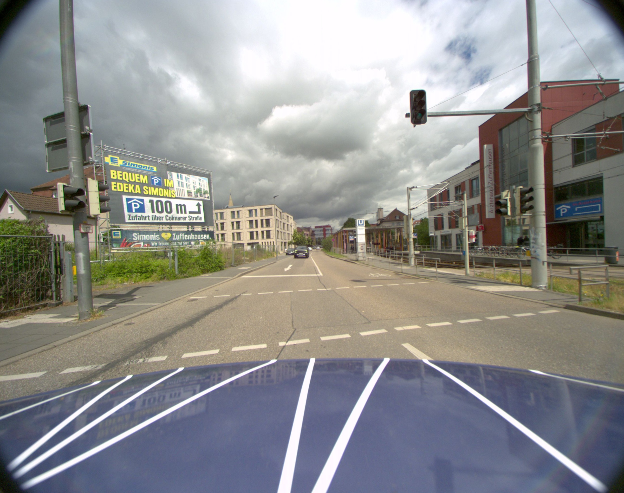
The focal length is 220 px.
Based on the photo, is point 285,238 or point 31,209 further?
point 285,238

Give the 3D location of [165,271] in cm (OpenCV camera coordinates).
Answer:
(-768, 119, 1138)

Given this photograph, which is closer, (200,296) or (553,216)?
(200,296)

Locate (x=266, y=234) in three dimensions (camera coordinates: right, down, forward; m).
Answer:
(-13.82, -4.27, 65.37)

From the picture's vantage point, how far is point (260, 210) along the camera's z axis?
65.5 meters

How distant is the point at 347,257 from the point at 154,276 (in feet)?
69.2

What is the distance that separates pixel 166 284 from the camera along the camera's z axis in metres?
10.4

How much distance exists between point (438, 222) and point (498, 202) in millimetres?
38928

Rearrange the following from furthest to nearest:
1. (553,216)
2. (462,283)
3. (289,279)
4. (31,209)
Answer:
1. (553,216)
2. (31,209)
3. (289,279)
4. (462,283)

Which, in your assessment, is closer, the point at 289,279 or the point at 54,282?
the point at 54,282

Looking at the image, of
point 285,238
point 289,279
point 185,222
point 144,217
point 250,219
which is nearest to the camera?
point 289,279

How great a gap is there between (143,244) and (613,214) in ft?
111

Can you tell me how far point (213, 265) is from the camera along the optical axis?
45.8ft

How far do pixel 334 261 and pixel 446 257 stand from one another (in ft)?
48.0

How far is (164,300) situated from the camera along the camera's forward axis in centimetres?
736

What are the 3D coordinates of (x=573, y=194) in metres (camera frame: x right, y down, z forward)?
(23.17, -4.87, 19.53)

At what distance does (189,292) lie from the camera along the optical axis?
8591 millimetres

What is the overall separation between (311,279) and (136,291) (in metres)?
7.50

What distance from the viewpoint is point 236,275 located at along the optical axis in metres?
12.7

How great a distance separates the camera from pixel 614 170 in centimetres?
1678

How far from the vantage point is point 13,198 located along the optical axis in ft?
56.0

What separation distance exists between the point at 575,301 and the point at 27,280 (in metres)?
14.6

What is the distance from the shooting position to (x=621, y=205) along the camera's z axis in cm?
1648
